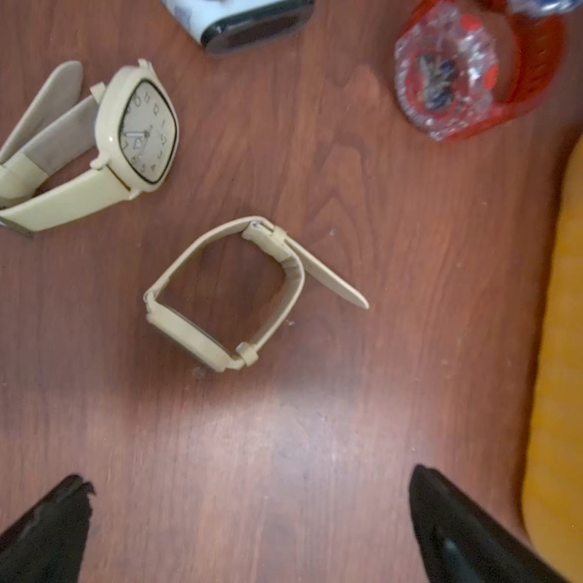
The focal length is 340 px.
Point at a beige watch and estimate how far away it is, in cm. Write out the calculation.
Position in the image: (126, 120)
Endpoints: (46, 81), (92, 212)
Size in pixels = sqrt((92 - 46)^2 + (212 - 81)^2) = 139 px
Actual size: about 4.7 cm
Distance = focal length * actual size / size in pixels = 340 * 4.7 / 139 = 11.5 cm
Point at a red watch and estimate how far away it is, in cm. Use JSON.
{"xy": [447, 63], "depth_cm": 12.1}
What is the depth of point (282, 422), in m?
0.153
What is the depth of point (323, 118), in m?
0.144
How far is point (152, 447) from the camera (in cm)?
14.7
